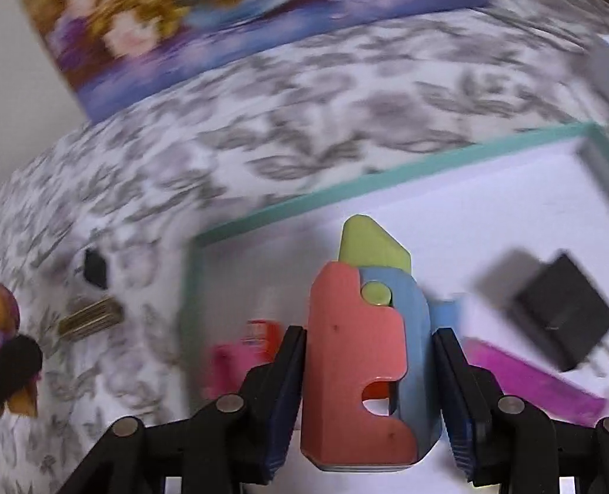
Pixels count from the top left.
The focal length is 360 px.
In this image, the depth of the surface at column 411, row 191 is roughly 8.8 in.
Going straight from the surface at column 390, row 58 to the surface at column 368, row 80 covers 1.5 in.
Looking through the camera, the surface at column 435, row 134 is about 9.8 in away.
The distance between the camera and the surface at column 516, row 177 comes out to 8.1 in.
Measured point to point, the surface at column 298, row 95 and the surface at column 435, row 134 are 5.5 in apart.
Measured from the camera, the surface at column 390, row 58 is 12.2 in away.
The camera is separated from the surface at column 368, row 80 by 11.9 in.
